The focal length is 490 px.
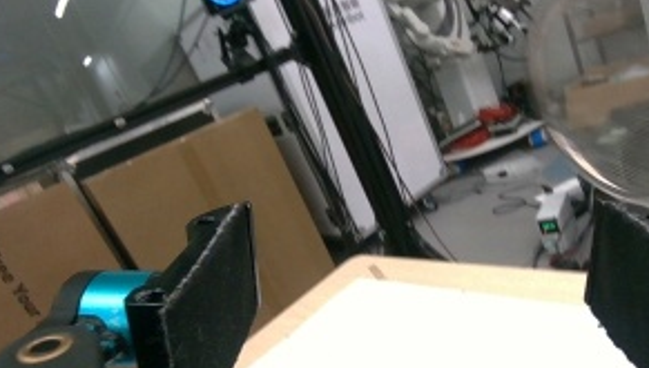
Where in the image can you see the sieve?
[627, 92]

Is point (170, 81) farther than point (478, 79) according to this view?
No

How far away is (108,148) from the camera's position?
2042 mm

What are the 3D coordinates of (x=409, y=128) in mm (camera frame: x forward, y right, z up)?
(2611, 462, 300)

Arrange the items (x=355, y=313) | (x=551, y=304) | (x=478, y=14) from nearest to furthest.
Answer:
(x=551, y=304), (x=355, y=313), (x=478, y=14)

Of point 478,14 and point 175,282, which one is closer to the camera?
point 175,282

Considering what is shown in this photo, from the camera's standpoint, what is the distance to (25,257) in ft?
5.680

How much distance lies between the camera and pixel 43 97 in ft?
8.276

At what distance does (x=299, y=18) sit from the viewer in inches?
55.98

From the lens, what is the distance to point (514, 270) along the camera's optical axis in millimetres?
550

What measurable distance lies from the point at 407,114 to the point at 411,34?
560 millimetres

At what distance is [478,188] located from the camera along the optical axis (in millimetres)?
2539

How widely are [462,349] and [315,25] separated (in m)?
1.162

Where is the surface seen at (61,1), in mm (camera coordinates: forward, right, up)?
(2570, -1283, 895)

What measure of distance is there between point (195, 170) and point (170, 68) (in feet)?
3.382

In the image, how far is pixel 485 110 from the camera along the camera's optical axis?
2.872m

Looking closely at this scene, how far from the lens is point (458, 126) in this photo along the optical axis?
10.186 ft

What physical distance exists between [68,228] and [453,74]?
227.1 cm
